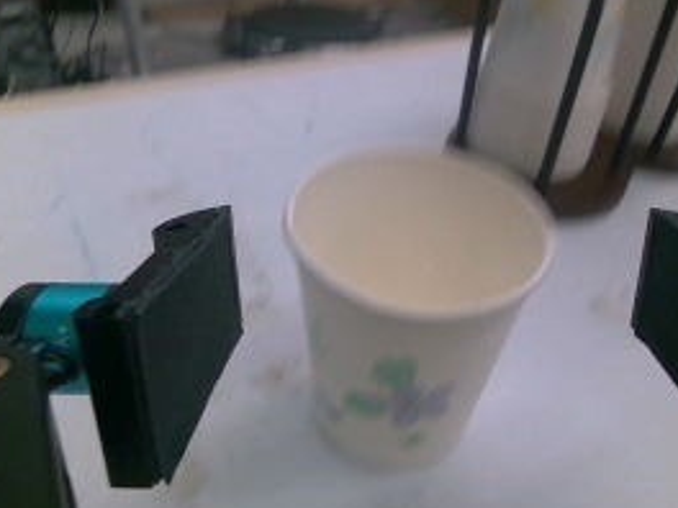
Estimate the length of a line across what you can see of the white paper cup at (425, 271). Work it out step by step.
True size ≈ 9.4 cm
Endpoints: (405, 151), (456, 445)
Apparent size = √((456 - 405)² + (445 - 151)²) = 298 px
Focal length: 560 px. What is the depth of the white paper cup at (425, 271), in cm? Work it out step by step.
Distance from the camera = focal length · true size / apparent size = 560 · 9.4 / 298 = 17.7 cm
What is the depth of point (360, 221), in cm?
17.3
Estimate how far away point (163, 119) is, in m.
0.35
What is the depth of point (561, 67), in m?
0.27
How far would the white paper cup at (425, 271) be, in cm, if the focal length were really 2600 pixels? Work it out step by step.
Distance from the camera = focal length · true size / apparent size = 2600 · 9.4 / 298 = 82.0 cm
